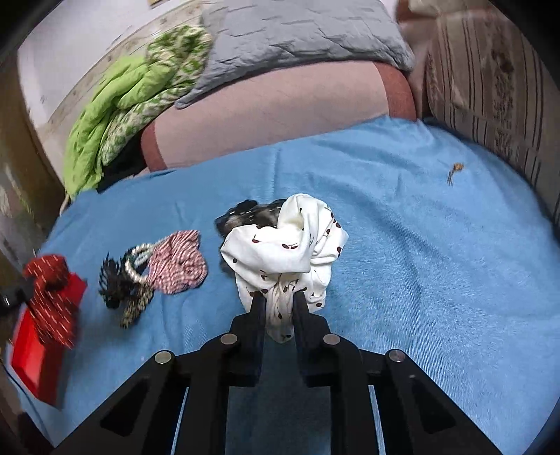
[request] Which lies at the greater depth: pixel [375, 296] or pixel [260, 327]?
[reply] Pixel [375, 296].
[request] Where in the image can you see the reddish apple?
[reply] The camera can't see the reddish apple from here.
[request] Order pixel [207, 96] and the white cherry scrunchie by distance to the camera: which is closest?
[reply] The white cherry scrunchie.
